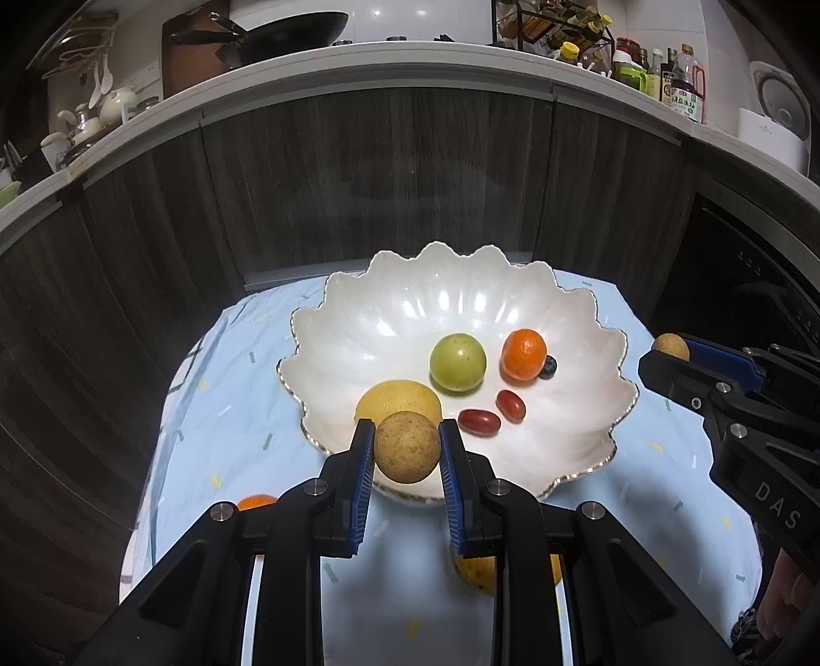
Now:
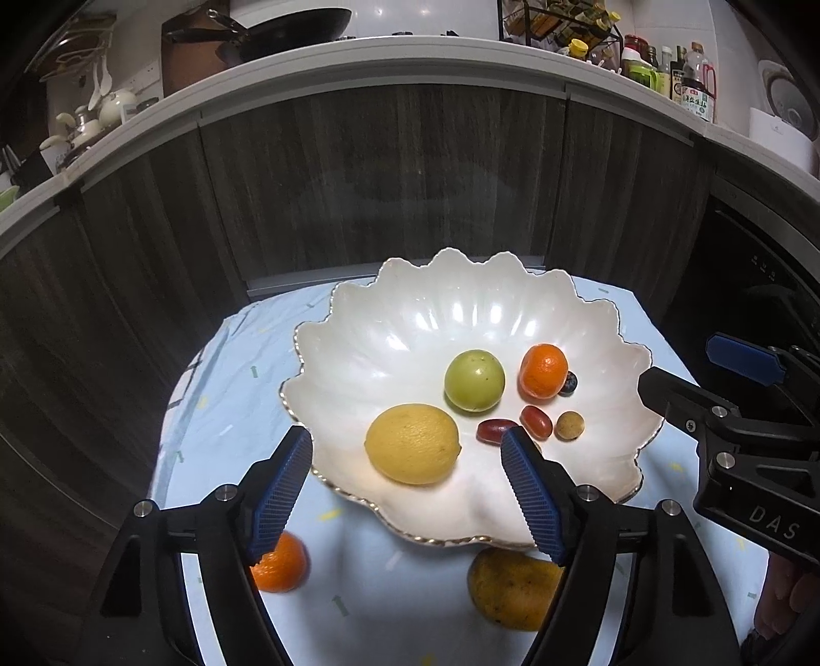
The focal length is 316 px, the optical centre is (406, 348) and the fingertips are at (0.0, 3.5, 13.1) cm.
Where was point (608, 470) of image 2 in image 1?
[581, 444]
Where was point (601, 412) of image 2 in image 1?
[577, 392]
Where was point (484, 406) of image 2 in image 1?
[466, 385]
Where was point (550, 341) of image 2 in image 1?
[530, 326]
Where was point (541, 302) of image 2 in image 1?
[524, 291]
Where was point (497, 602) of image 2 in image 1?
[478, 566]
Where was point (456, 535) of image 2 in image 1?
[438, 495]
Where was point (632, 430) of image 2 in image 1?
[604, 409]
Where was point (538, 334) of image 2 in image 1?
[521, 321]
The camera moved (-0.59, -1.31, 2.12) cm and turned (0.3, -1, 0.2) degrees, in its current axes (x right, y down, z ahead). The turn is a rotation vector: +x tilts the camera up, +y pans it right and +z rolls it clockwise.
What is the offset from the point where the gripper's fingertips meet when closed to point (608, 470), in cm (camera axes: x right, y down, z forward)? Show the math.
In image 1: (581, 444)
Lens distortion: too large to triangulate
Depth by eye ~ 16.6 cm
Right of the camera ~ 13.4 cm
Down from the camera ~ 8.1 cm
From the fingertips = (right, down, depth) - fingertips = (13.4, 8.1, 16.6) - (0.0, 3.5, 13.1) = (13.4, 4.6, 3.5) cm
Would the fingertips close on that exact spot? no
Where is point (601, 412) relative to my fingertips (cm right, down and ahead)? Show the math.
In image 1: (577, 392)
Lens distortion: too large to triangulate
Depth by eye ~ 21.9 cm
Right of the camera ~ 16.1 cm
Down from the camera ~ 5.3 cm
From the fingertips = (right, down, depth) - fingertips = (16.1, 5.3, 21.9) - (0.0, 3.5, 13.1) = (16.1, 1.8, 8.8) cm
Would the fingertips close on that exact spot? no
